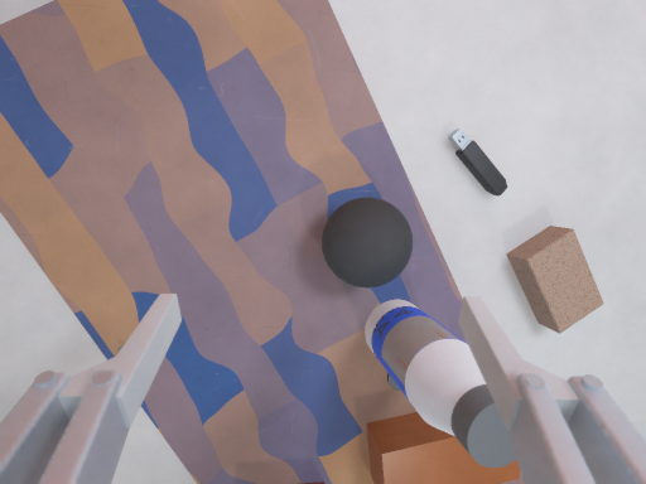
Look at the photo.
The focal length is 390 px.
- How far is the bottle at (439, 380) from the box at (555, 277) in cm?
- About 14.1 centimeters, straight-line.
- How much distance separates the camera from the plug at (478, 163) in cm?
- Roughly 25.8 centimeters.
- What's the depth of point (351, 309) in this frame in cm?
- 26.6 centimeters.
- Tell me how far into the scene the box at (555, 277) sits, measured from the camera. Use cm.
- It's 26.8 centimeters away.
